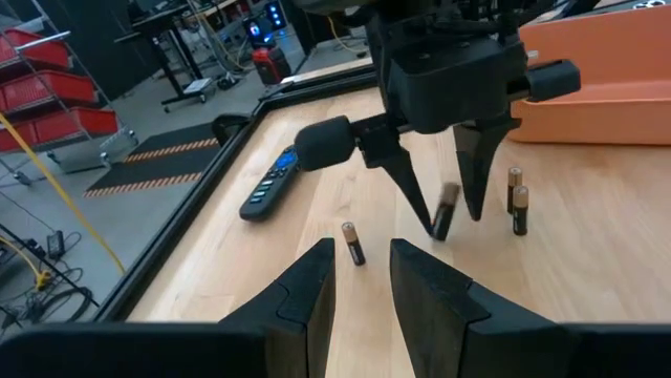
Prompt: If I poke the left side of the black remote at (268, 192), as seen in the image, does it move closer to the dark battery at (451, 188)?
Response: yes

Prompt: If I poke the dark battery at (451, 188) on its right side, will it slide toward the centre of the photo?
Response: yes

